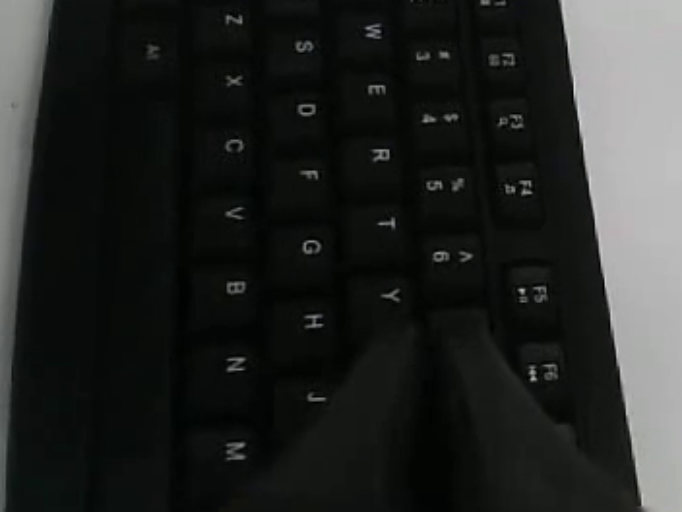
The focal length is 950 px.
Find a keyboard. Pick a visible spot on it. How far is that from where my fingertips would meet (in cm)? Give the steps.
Where the fingertips would meet: at (428, 441), depth ≈ 12.0 cm
Keyboard: at (307, 142), depth ≈ 25.2 cm
Ahead = object depth - fingertip depth = 25.2 - 12.0 = 13.2 cm
Right of the fingertips ≈ -3.0 cm
Down from the fingertips ≈ -4.2 cm
Total distance = √(ahead² + right² + down²) = √(13.2² + (-3.0)² + (-4.2)²) = 14.2 cm
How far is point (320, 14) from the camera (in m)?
0.27
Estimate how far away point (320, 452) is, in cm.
8.2
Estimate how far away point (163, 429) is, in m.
0.22
